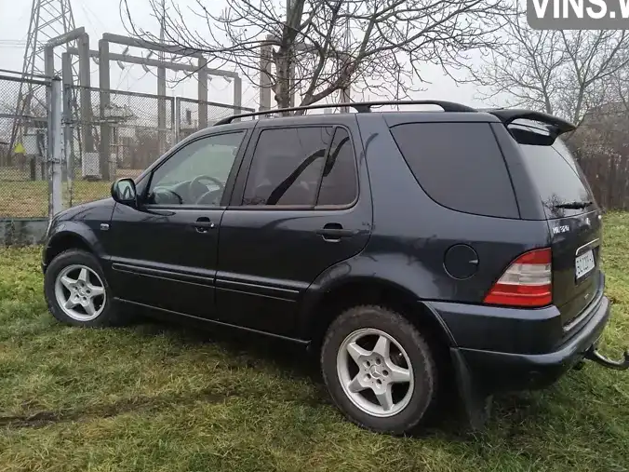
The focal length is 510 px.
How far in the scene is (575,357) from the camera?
243 centimetres

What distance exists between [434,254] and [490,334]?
0.46m

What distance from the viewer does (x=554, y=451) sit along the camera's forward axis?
2548 mm

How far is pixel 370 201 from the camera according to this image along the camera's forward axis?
2.71 metres

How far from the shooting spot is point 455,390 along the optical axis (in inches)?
105

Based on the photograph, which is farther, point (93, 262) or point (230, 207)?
point (93, 262)

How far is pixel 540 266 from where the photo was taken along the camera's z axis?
2.29 metres

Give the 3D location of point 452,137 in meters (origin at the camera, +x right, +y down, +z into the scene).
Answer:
(0.70, -0.50, 2.58)

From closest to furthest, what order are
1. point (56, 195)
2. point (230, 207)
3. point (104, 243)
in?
point (230, 207), point (104, 243), point (56, 195)

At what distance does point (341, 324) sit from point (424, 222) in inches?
29.3

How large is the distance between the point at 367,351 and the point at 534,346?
2.81 ft

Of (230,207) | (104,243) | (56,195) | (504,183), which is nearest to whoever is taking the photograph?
(504,183)

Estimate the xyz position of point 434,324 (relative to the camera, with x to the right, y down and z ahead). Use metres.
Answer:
(0.60, 0.44, 2.51)

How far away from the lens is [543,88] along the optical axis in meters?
16.5

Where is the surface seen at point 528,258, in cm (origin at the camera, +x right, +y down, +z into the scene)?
(96, 10, 228)

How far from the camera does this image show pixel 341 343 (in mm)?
2810

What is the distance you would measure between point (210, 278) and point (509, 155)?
1.98 meters

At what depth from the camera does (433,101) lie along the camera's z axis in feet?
9.06

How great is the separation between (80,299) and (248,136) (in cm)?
209

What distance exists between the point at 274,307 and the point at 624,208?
1600 centimetres

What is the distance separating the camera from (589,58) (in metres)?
15.9
